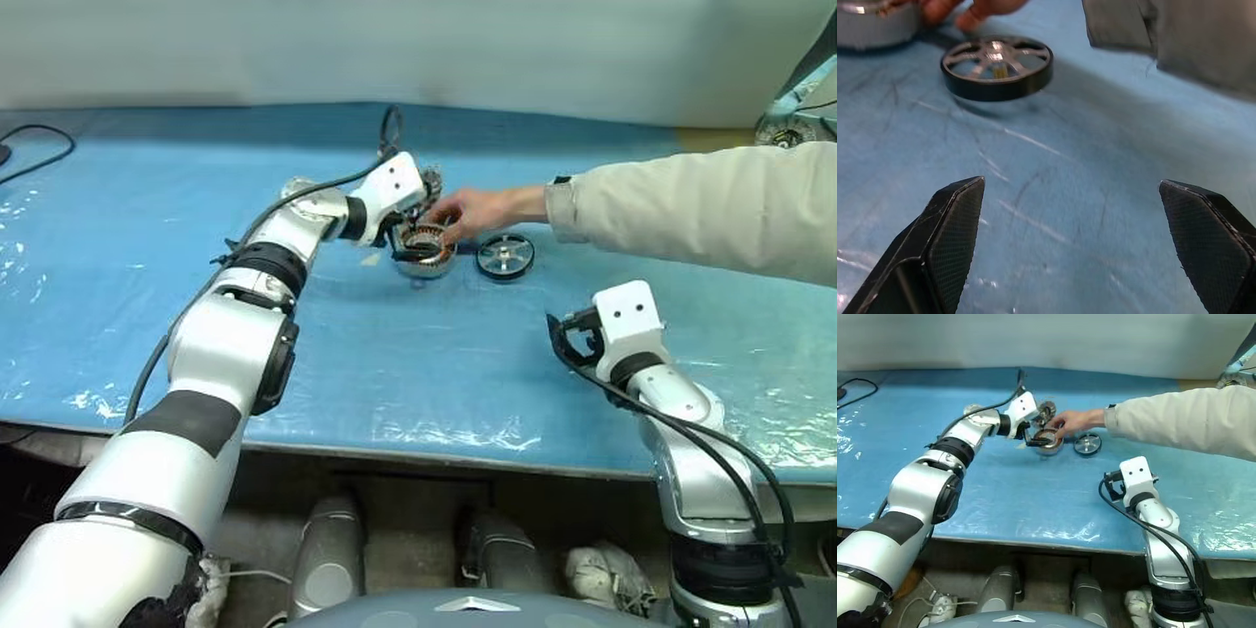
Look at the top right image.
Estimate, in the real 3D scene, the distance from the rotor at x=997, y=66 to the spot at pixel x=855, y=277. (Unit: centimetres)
About 17.0 cm

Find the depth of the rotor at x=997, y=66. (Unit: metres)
About 0.214 m

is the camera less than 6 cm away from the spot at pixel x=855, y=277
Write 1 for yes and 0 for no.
0

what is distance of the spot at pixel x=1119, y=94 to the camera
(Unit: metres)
About 0.264 m

